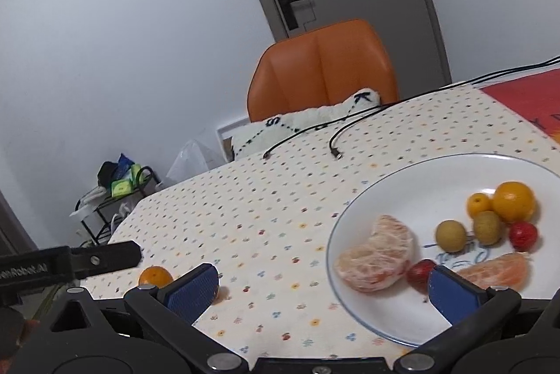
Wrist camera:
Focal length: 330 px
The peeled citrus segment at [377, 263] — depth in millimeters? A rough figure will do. Roughly 229 millimeters
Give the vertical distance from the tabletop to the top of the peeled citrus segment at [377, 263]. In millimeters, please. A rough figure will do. Roughly 39 millimeters
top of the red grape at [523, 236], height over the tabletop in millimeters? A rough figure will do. Roughly 26 millimeters
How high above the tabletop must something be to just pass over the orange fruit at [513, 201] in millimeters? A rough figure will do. Roughly 41 millimeters
